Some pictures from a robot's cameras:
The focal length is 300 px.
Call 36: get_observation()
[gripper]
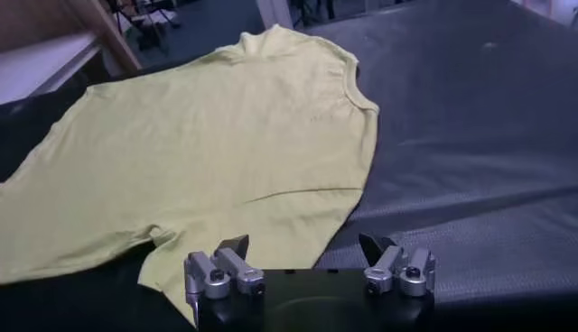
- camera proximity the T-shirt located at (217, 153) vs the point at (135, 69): The T-shirt located at (217, 153).
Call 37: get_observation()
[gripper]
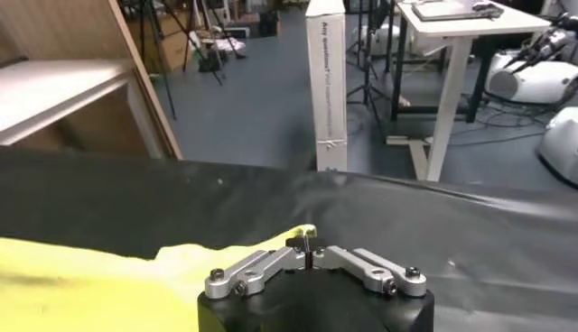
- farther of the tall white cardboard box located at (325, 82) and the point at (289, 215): The tall white cardboard box located at (325, 82).
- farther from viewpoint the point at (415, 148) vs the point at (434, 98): The point at (434, 98).
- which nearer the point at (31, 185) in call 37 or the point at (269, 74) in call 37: The point at (31, 185) in call 37.
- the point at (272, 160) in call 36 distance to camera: 35.8 centimetres.
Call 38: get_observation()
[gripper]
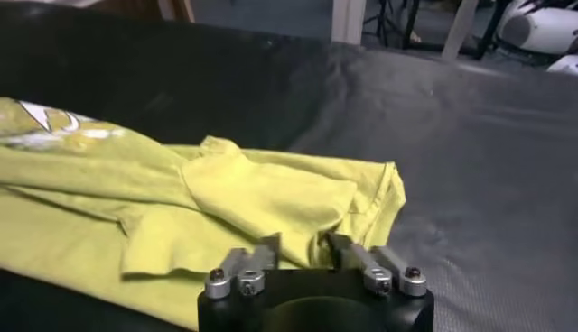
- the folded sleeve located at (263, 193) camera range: 28.2 centimetres.
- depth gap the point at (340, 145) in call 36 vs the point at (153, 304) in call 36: 8.2 centimetres.
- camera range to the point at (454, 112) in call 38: 39.3 centimetres.
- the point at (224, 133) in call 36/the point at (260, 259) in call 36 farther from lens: The point at (224, 133) in call 36.
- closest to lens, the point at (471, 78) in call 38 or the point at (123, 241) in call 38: The point at (123, 241) in call 38.
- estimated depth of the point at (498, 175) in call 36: 27.6 centimetres.
